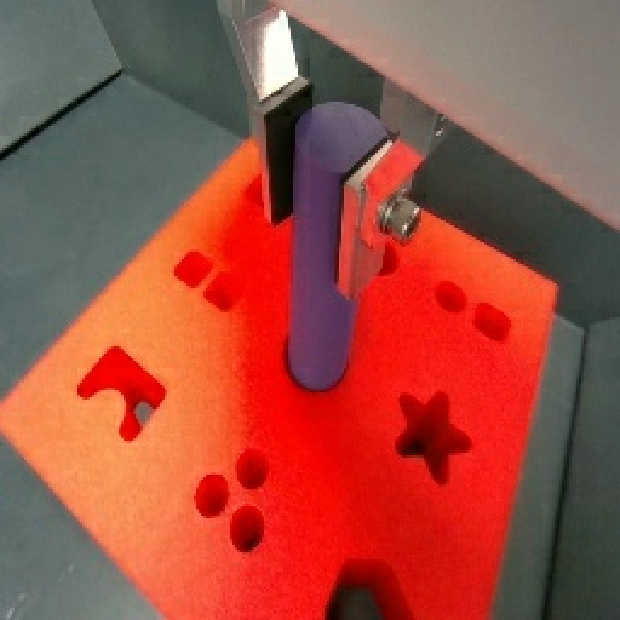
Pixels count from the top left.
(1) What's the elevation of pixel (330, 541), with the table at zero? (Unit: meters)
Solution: 0.049
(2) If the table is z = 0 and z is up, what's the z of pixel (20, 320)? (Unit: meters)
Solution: 0.000
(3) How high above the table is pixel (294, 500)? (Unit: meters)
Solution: 0.049
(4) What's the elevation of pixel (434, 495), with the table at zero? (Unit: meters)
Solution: 0.049
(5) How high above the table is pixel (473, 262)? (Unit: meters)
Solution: 0.048
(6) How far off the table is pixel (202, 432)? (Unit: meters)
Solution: 0.049
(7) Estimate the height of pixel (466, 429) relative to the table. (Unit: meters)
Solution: 0.048
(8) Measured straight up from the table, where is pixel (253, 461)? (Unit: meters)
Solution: 0.043
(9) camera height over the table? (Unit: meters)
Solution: 0.225
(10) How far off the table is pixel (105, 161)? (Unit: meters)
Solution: 0.000
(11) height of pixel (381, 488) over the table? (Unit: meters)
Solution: 0.049
